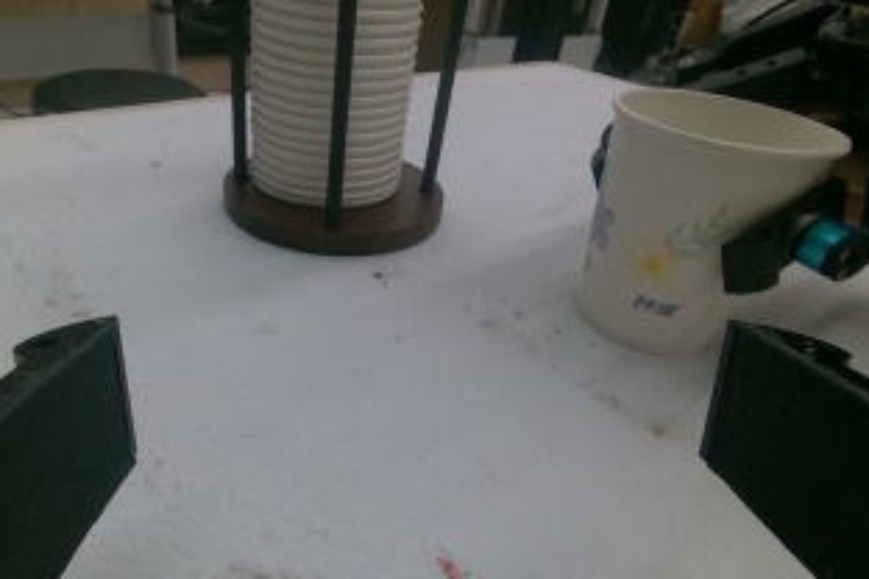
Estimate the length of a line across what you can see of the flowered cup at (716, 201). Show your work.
Physical size: about 9.6 cm
Edge pixels: (687, 354), (736, 100)
Size in pixels = sqrt((736 - 687)^2 + (354 - 100)^2) = 259 px
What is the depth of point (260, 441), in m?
0.17
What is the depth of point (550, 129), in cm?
45.7
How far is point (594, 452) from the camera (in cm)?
18.2
